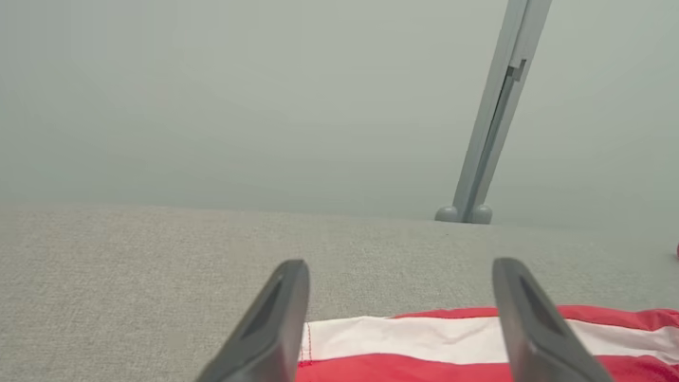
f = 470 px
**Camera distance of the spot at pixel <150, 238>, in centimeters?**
40.2

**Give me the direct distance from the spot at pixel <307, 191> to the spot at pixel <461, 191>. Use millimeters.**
263

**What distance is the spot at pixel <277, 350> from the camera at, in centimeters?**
8.1

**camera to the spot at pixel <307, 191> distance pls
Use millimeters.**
757

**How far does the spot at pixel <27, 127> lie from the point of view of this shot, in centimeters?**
67.1

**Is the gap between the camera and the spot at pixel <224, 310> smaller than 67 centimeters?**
Yes.

